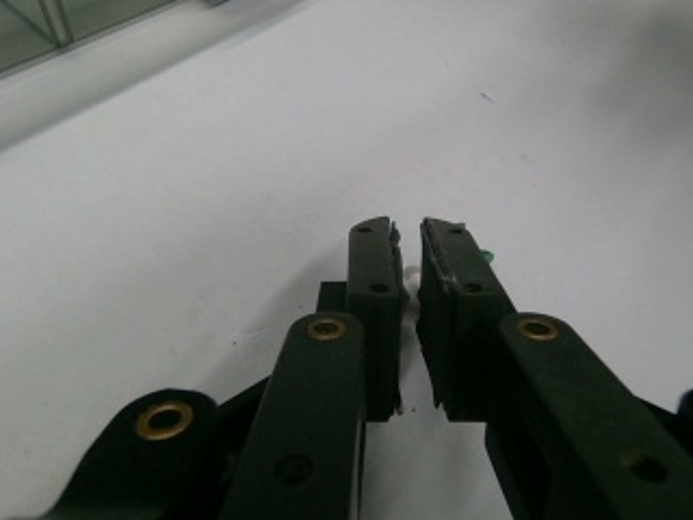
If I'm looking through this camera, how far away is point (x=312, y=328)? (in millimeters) 70
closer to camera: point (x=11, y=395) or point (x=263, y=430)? point (x=263, y=430)
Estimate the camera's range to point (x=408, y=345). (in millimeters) 104
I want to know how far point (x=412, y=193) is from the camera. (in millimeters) 136
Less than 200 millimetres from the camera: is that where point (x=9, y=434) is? yes
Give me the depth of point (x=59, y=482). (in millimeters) 88
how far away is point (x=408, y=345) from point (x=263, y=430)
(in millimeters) 55
